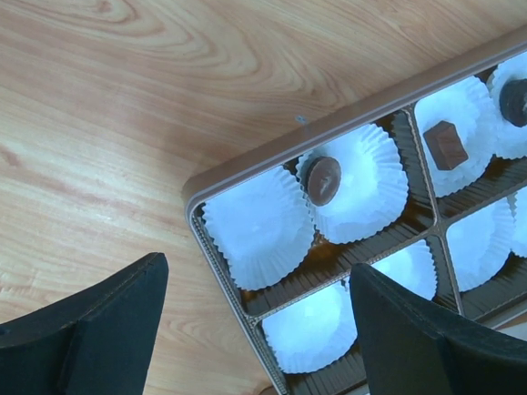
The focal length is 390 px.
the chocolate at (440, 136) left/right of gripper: Right
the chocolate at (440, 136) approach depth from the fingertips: 16.0 cm
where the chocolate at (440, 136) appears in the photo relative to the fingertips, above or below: Above
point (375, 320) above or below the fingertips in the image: Below
